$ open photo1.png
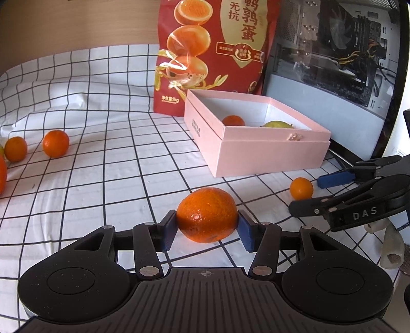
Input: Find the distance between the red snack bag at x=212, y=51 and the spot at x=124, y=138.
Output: 0.244 m
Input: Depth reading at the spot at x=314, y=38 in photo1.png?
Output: 0.291 m
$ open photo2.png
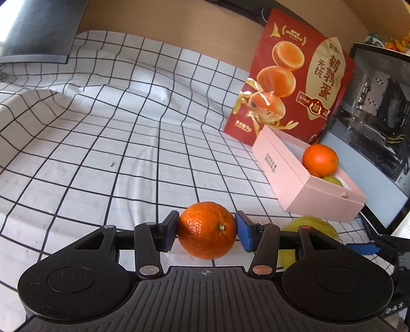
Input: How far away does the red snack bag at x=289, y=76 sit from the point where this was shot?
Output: 0.363 m
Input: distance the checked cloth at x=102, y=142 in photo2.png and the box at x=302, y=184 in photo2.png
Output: 0.285 m
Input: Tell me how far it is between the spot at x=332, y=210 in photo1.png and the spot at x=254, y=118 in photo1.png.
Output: 0.335 m
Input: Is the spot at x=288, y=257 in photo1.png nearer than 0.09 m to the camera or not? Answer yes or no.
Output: No
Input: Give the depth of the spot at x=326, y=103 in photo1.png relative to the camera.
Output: 0.304 m
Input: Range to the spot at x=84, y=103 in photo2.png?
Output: 0.299 m
